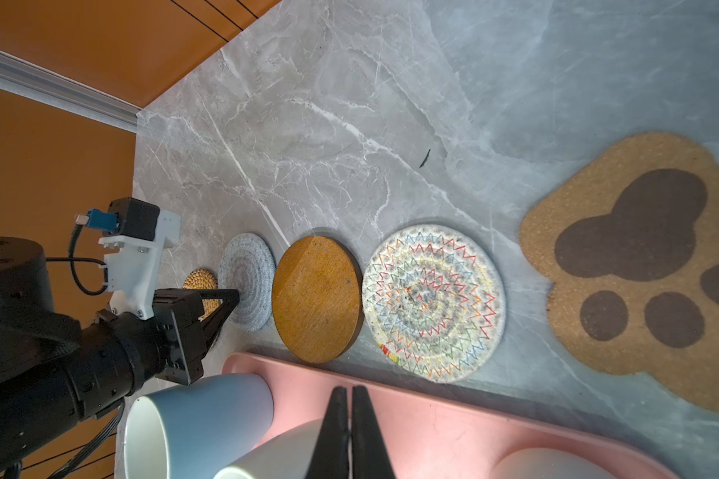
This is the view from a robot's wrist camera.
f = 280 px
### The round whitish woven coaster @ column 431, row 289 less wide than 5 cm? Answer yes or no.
No

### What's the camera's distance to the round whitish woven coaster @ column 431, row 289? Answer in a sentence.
The z-distance from the camera to the round whitish woven coaster @ column 431, row 289 is 203 mm.

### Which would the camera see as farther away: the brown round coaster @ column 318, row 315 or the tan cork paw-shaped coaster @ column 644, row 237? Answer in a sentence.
Seen from the camera, of the brown round coaster @ column 318, row 315 and the tan cork paw-shaped coaster @ column 644, row 237 the further one is the brown round coaster.

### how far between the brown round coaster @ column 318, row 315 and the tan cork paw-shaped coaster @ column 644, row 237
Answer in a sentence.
The distance from the brown round coaster @ column 318, row 315 to the tan cork paw-shaped coaster @ column 644, row 237 is 223 mm.

